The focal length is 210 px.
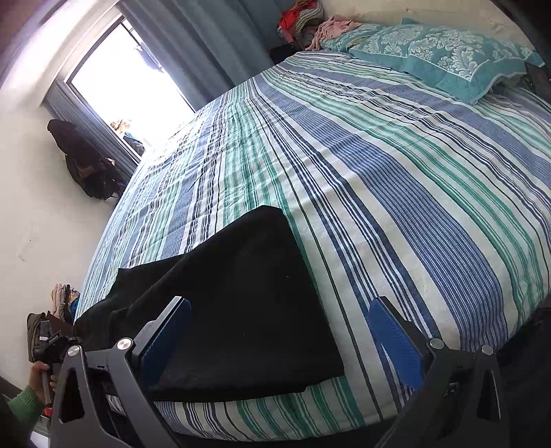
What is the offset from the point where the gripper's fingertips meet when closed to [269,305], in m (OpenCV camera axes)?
(-0.009, 0.021, 0.041)

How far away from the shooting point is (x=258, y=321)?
16.6 cm

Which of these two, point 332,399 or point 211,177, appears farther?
point 211,177

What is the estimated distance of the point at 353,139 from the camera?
0.913 feet

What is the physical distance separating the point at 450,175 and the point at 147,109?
337.0cm

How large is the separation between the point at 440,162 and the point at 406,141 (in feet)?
0.198

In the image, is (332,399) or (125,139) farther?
(125,139)

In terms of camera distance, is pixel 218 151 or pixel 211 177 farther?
pixel 218 151

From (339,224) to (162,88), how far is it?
120.22 inches

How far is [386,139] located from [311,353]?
27.0 cm

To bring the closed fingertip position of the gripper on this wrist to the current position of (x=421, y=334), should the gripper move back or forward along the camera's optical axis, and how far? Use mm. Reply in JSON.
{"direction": "back", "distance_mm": 64}

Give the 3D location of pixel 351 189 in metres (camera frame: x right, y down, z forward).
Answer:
(0.080, -0.052, 0.218)

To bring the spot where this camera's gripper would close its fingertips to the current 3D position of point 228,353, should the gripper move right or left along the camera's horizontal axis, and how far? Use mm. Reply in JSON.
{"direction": "left", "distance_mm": 44}

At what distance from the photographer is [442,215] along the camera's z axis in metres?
0.148

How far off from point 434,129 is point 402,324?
0.914 ft

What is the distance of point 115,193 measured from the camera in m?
1.935

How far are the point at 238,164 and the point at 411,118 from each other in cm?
33.0

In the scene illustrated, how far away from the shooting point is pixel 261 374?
0.136 metres

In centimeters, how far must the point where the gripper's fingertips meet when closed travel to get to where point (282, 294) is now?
4.4

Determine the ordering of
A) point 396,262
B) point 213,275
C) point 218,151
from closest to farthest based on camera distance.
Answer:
point 396,262
point 213,275
point 218,151

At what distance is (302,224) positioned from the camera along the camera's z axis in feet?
0.732

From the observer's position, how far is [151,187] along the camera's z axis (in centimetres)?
67.1

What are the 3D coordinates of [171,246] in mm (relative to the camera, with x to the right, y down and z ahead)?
(-185, 17, 331)

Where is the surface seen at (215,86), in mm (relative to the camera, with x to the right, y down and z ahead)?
(-688, -1628, 1794)

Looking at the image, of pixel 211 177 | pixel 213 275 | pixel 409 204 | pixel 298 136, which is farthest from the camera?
pixel 211 177

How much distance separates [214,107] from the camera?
1094mm

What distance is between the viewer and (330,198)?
227 mm
